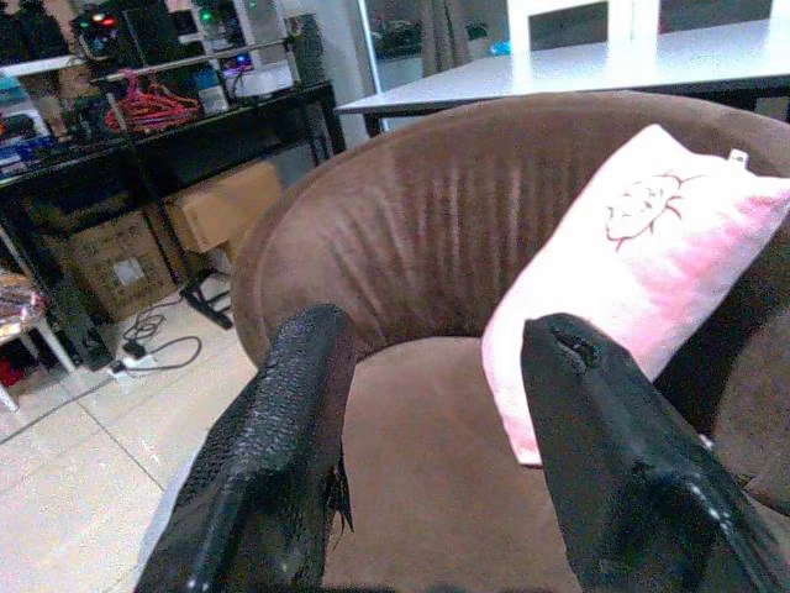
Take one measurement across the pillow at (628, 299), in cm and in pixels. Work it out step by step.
Real span ≈ 19.8 cm
Endpoints: (550, 239), (683, 342)
Span in the image = √((683 - 550)² + (342 - 239)²) = 168 px
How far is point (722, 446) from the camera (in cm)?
52.4
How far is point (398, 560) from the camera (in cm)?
51.6
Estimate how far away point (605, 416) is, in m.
0.07
